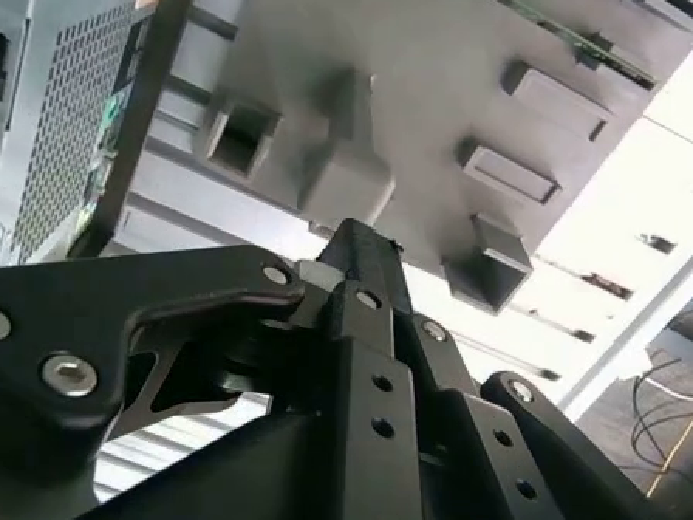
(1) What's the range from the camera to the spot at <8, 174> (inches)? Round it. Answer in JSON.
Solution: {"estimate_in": 8}
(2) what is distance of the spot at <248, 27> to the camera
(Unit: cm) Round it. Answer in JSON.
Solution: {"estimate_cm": 33}
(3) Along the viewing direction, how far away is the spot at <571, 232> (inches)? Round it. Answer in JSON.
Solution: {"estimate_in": 15}
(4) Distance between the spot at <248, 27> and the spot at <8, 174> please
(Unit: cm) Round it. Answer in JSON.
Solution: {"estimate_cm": 17}
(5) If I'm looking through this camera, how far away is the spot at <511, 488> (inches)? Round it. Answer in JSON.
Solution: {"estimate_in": 3}
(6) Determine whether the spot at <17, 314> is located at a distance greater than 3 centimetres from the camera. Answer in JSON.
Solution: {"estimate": true}
